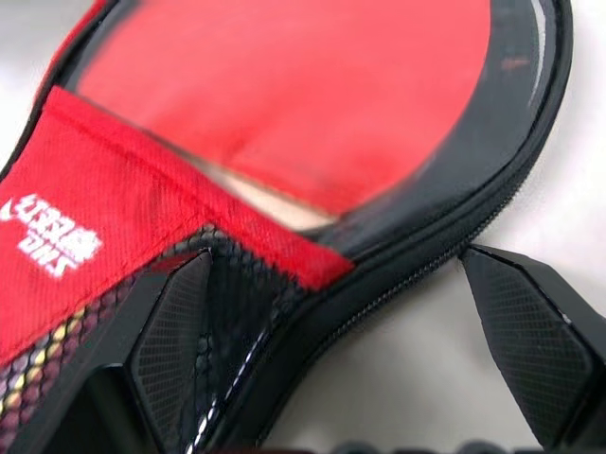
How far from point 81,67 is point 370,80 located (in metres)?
0.117

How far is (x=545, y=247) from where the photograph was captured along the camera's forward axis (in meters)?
0.104

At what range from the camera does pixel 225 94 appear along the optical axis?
0.415 ft

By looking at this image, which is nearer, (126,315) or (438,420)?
(126,315)

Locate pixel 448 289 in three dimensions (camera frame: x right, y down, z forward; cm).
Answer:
(4.0, 1.7, 9.9)

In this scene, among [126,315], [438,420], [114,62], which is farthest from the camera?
[114,62]

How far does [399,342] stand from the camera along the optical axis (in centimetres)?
10.2

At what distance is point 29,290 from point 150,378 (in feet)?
0.216

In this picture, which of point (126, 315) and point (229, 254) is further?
point (229, 254)

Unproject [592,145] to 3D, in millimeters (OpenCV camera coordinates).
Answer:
(89, -25, 111)

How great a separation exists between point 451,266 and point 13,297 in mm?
120

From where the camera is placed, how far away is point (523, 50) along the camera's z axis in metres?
0.106

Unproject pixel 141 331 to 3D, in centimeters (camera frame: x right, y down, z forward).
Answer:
(-2.6, 1.8, 6.3)

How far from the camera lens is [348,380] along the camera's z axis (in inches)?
3.93

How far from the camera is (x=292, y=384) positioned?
9.4cm

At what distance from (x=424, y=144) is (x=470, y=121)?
0.54 inches

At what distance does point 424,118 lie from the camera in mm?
103

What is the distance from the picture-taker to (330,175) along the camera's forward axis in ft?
0.349

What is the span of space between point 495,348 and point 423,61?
8.2 cm

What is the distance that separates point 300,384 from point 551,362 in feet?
0.192

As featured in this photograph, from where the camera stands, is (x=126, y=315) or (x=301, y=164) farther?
(x=301, y=164)

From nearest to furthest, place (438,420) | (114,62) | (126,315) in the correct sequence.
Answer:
(126,315) → (438,420) → (114,62)

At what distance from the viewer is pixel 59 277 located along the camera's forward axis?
10.5cm
